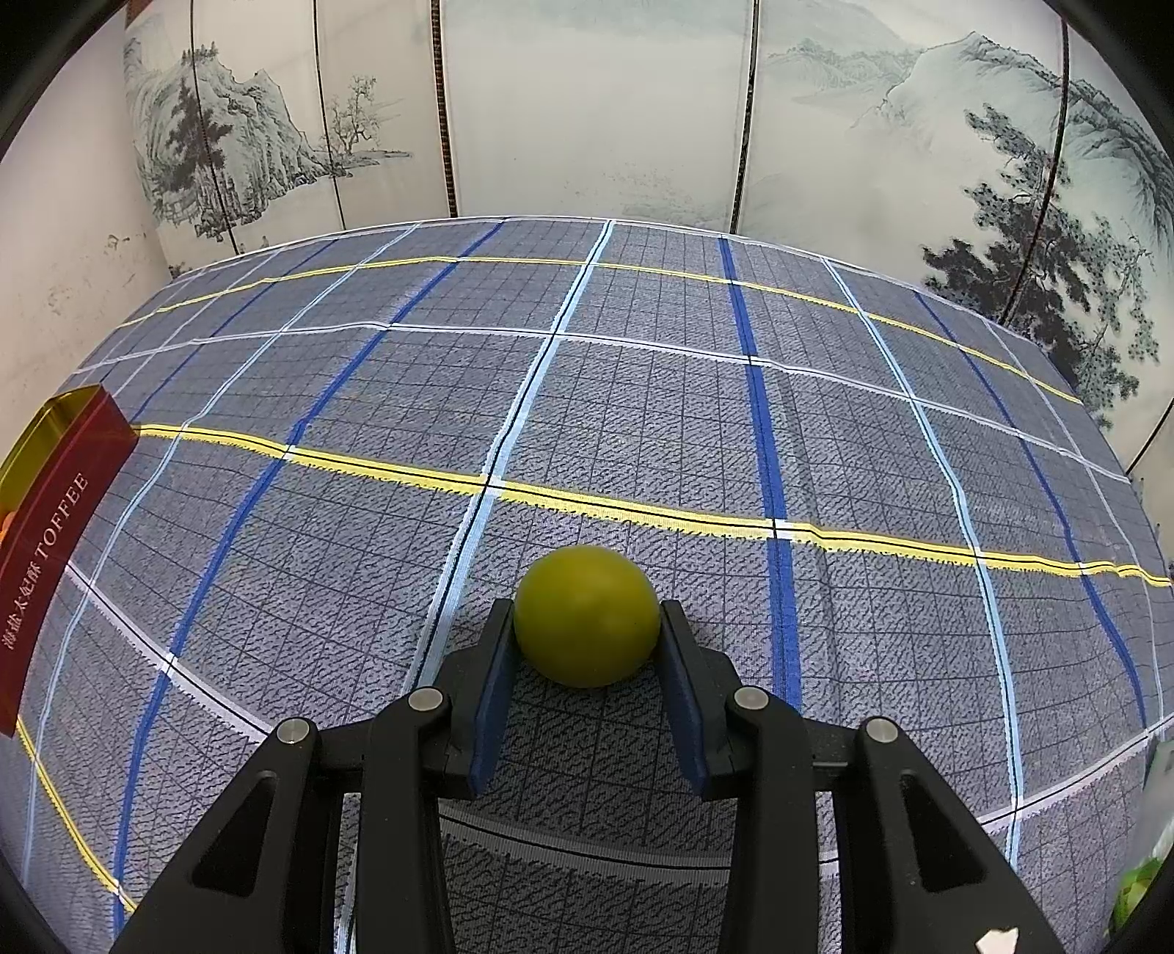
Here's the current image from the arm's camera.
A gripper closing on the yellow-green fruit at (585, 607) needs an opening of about 3 centimetres.
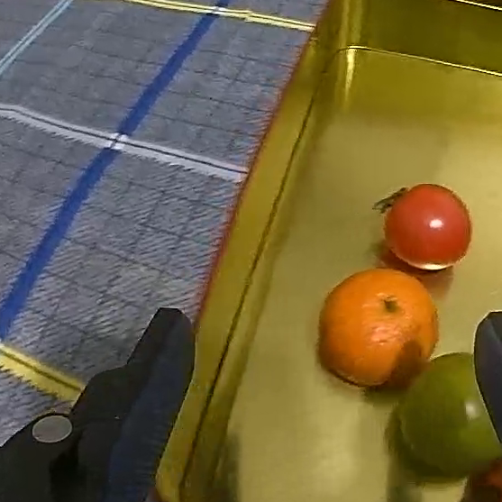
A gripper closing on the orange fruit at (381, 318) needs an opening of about 4 centimetres.
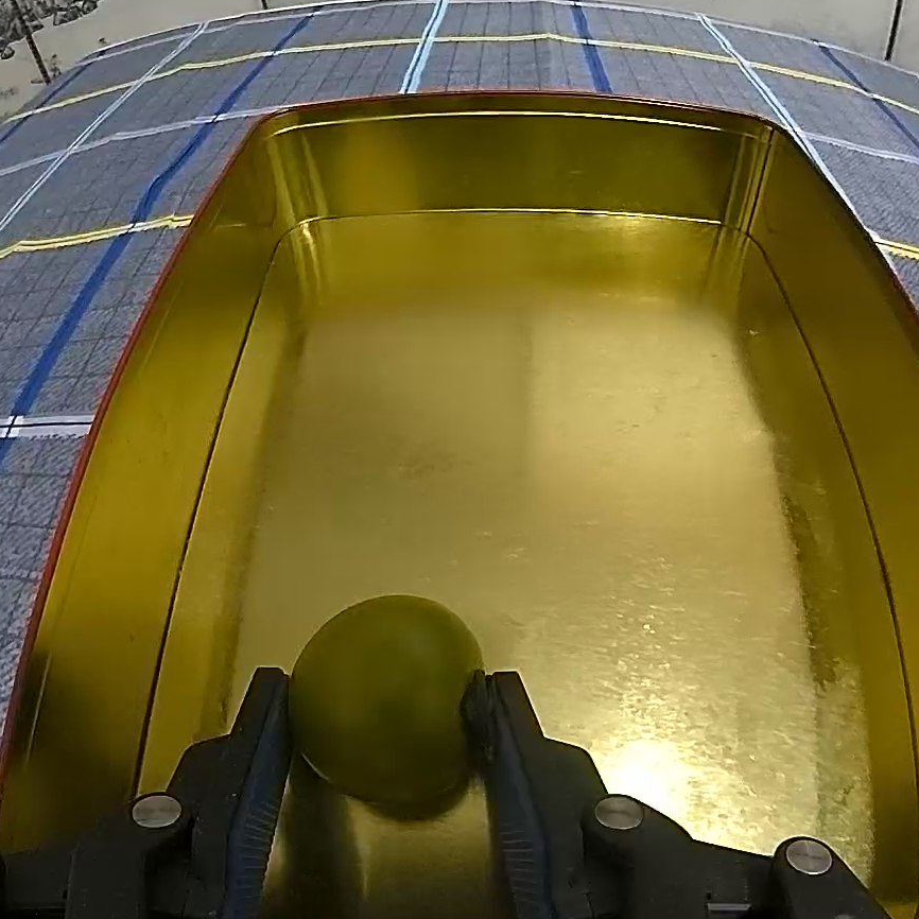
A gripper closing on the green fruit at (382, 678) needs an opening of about 3 centimetres.
